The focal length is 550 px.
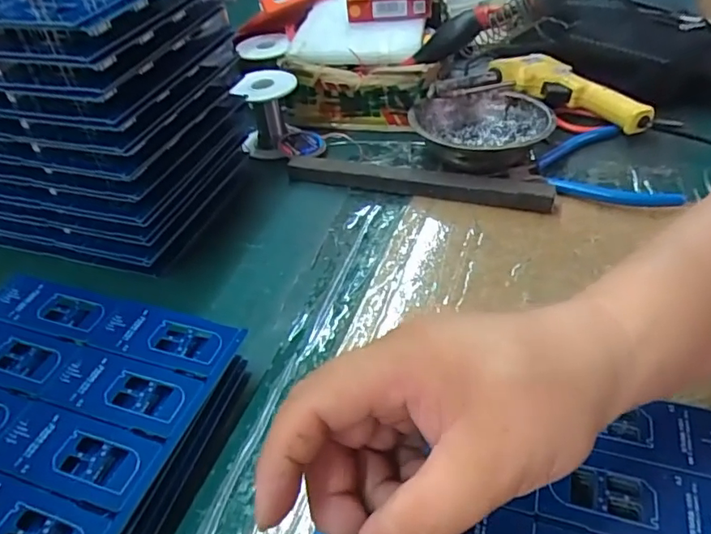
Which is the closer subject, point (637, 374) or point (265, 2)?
point (637, 374)

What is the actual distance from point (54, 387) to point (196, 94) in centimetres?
23.6

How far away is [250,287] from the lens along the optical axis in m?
0.419

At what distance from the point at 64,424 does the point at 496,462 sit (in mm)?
241

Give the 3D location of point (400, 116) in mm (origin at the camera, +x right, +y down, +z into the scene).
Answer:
(46, -152, 556)

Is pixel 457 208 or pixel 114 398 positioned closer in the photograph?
pixel 114 398

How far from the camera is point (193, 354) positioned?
1.091ft

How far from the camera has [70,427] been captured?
299 millimetres

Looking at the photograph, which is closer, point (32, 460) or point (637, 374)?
point (637, 374)

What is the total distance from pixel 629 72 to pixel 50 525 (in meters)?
0.588

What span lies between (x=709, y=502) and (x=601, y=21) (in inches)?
20.77

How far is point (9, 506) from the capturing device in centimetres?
26.8

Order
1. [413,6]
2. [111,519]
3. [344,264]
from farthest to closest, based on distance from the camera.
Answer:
[413,6]
[344,264]
[111,519]

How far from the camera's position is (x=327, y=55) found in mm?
548

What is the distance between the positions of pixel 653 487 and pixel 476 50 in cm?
45.4

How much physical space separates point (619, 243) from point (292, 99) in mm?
340

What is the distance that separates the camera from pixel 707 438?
0.901 ft

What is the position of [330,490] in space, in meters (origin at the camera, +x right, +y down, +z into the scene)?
(-0.009, 0.084, 0.206)

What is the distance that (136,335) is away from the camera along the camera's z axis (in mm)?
345

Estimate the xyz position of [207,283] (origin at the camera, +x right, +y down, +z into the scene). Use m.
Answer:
(-0.115, 0.013, 0.430)

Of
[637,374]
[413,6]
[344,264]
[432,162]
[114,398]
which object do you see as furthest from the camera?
[413,6]

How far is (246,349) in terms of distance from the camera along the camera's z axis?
371mm

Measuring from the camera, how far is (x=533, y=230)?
0.438 m
